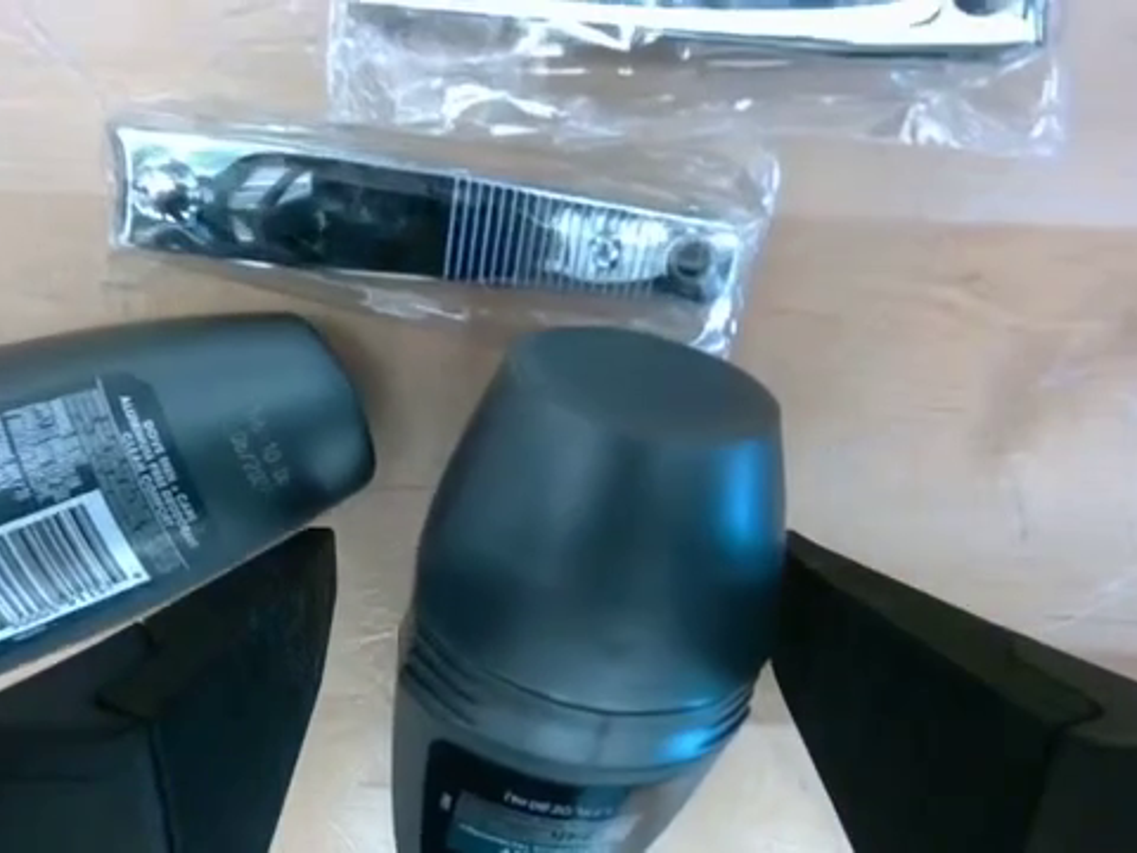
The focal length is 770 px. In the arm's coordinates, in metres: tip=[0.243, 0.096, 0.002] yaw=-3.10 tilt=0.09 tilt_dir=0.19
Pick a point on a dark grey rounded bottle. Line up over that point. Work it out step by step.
Dark grey rounded bottle: pixel (586, 631)
Going straight down, the gripper lands at: (547, 559)
Gap right in the image: about 0.004 m
Gap up in the image: about 0.007 m, ignoring height (the point only appears below the landing spot because of the viewpoint)
Image right, in the arm's axes = (cos(yaw), sin(yaw)) = (cos(-3.10), sin(-3.10)) = (-0.999, -0.042)
Image up, in the arm's axes = (-sin(yaw), cos(yaw)) = (0.042, -0.999)
Move = gap right * image right + gap up * image up = 0.004 * (-0.999, -0.042) + 0.007 * (0.042, -0.999) = (-0.004, -0.007) m
Goal = tip + move = (0.243, 0.096) + (-0.004, -0.007) = (0.239, 0.089) m
Distance to move = sqrt((-0.004)^2 + (-0.007)^2) = 0.008 m
Lined up already (within 0.02 m)? 0.008 < 0.02, so yes
